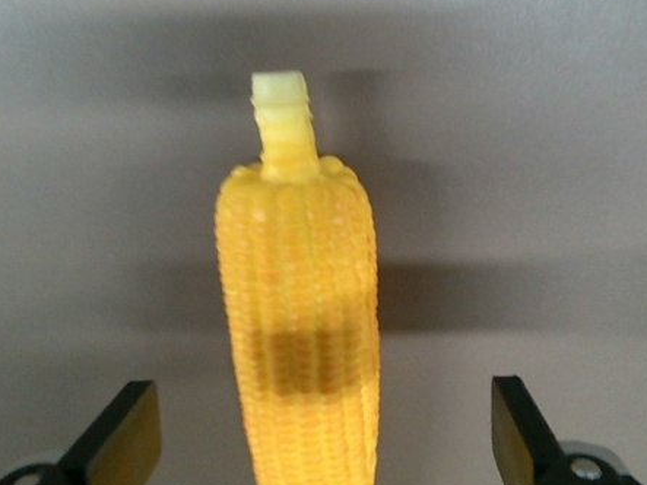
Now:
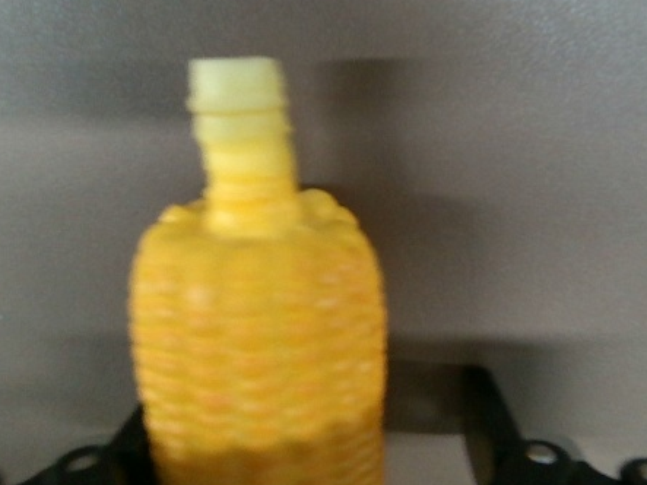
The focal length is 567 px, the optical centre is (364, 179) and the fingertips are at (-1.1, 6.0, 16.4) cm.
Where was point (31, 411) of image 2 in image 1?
[121, 323]
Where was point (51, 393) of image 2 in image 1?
[137, 309]
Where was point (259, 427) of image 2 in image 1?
[297, 294]
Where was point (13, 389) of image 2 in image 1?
[110, 306]
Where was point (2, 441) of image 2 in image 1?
[98, 348]
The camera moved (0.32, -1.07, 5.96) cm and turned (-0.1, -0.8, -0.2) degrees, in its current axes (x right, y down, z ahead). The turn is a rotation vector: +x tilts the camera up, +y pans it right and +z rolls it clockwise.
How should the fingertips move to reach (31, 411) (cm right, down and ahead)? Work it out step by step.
Same point in image 1: (121, 323)
Lens distortion: small
Corrected for the turn = (121, 323) rotated by (0.1, 0.8, 0.2) degrees = (130, 320)
Disparity in x = 130 - 31 = 99 px
Pixels from centre = 130 - 364 = -234 px
Depth = (focal length · move right - pixels from centre · move ahead) / disparity = (567 · 0.32 - (-234) · 5.96) / 99 = (181.44 - (-1394.64)) / 99 = 1576.08 / 99 = 15.9 cm
Right of the camera ≈ -9.5 cm
Down from the camera ≈ 6.6 cm
Offset = (right, down, depth) - fingertips = (-9.5, 6.6, 15.9) - (-1.1, 6.0, 16.4) = (-8.4, 0.6, -0.5) cm
If I closed now, would that point be between the fingertips? no
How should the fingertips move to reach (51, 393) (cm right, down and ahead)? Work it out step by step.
Same point in image 1: (137, 309)
Lens distortion: small
Corrected for the turn = (137, 309) rotated by (0.1, 0.8, 0.2) degrees = (146, 306)
Disparity in x = 146 - 51 = 95 px
Pixels from centre = 146 - 364 = -218 px
Depth = (focal length · move right - pixels from centre · move ahead) / disparity = (567 · 0.32 - (-218) · 5.96) / 95 = (181.44 - (-1299.28)) / 95 = 1480.72 / 95 = 15.6 cm
Right of the camera = (x - centre x) · depth / focal length = (51 - 364) · 15.6 / 567 = -8.6 cm
Down from the camera = (y - centre y) · depth / focal length = (393 - 179) · 15.6 / 567 = 5.9 cm
Offset = (right, down, depth) - fingertips = (-8.6, 5.9, 15.6) - (-1.1, 6.0, 16.4) = (-7.5, -0.1, -0.8) cm
If I closed now, would that point be between the fingertips? no
